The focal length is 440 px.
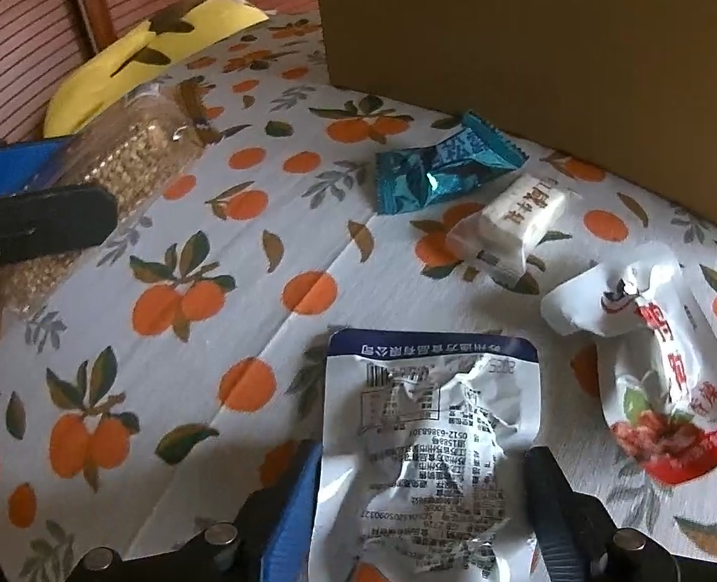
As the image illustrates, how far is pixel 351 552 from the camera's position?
3.87 inches

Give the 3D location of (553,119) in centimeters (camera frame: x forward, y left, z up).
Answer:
(19.1, -9.3, 8.9)

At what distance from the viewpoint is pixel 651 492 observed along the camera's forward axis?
0.100 m

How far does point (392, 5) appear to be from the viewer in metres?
0.196

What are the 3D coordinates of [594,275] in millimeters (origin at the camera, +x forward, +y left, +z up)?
(136, -81, 7)

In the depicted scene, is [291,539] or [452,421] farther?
[452,421]

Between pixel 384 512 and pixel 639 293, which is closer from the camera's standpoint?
pixel 384 512

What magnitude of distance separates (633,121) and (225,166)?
204 millimetres

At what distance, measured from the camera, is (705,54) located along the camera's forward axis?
11.5 centimetres

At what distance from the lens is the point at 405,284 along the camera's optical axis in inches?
6.29

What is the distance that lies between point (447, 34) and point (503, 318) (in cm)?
14.8

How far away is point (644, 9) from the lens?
4.73 inches

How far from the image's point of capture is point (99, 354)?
158mm

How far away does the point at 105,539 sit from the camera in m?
0.111

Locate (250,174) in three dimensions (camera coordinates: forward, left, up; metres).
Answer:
(0.215, 0.056, 0.060)

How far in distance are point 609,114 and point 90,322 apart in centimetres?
25.2

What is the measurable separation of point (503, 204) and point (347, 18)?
0.501ft

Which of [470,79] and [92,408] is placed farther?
[470,79]

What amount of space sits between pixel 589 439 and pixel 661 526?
3.8cm

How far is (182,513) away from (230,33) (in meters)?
0.594

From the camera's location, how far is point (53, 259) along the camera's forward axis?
109mm

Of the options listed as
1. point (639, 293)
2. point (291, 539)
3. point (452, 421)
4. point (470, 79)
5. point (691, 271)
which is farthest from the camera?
point (470, 79)

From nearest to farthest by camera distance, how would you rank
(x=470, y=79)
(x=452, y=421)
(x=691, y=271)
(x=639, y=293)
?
(x=452, y=421)
(x=639, y=293)
(x=691, y=271)
(x=470, y=79)
